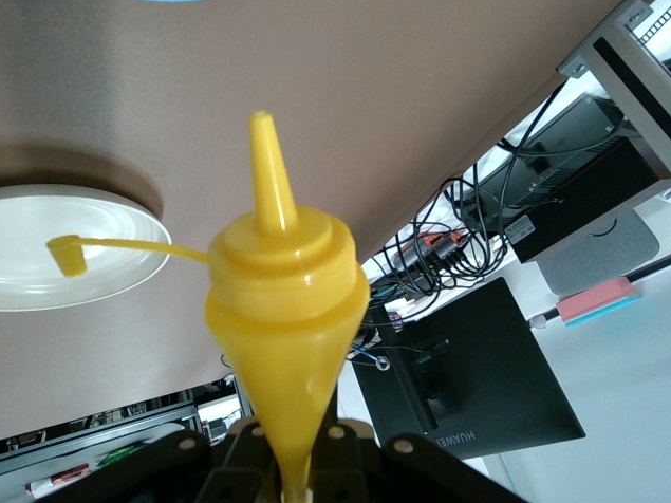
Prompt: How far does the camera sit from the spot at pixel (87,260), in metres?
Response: 0.417 metres

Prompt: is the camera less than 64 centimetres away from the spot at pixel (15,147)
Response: yes

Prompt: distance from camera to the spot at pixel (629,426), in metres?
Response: 1.452 metres

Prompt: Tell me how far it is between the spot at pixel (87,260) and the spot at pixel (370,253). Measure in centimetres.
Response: 44.6 centimetres

